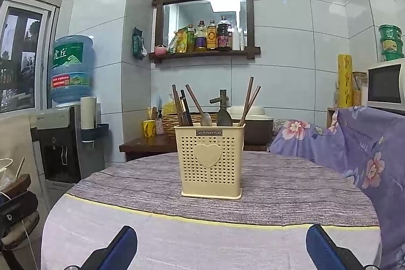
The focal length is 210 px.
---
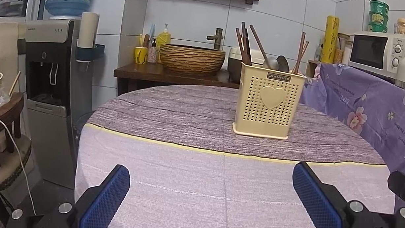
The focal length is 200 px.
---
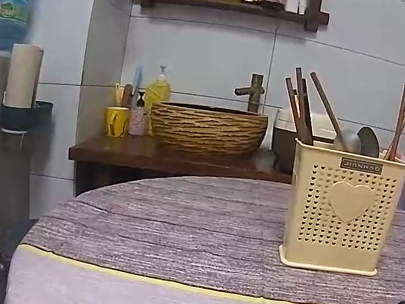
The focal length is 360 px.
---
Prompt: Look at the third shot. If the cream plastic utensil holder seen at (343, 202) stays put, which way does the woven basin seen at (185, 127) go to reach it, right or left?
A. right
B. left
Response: A. right

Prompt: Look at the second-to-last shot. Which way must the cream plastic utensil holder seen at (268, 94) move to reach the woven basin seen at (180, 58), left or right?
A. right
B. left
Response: B. left

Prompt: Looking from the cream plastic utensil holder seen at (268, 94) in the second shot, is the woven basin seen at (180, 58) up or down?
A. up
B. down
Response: A. up

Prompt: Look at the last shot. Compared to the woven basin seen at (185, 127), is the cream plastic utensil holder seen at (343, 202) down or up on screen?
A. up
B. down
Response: B. down

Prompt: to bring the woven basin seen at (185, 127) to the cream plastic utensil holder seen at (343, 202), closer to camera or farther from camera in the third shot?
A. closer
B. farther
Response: A. closer

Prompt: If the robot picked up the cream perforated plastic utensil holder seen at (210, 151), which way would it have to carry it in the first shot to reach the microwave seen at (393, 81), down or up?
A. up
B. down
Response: A. up

